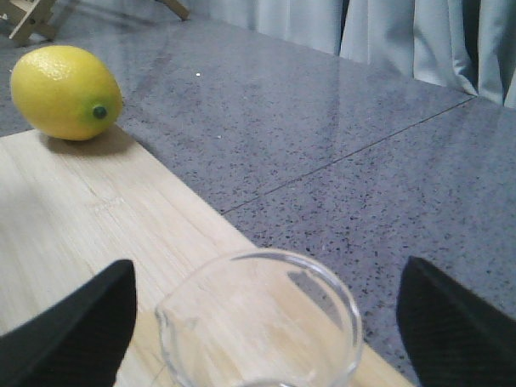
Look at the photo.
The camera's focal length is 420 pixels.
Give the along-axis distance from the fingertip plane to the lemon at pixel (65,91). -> 174 mm.
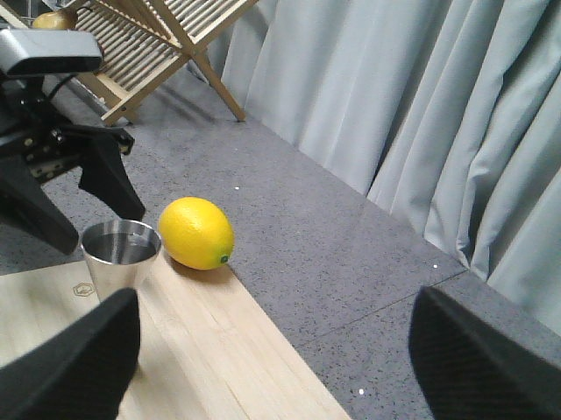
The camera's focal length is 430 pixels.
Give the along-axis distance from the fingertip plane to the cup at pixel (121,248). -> 131 mm.
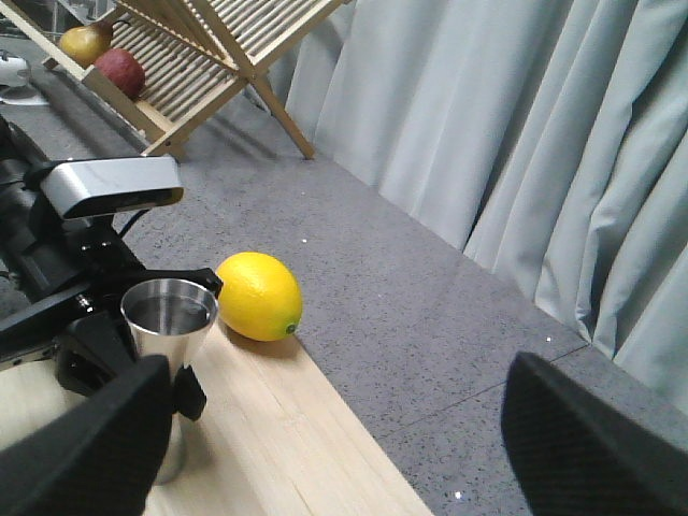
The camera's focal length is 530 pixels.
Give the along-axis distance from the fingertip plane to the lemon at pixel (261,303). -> 261 mm.
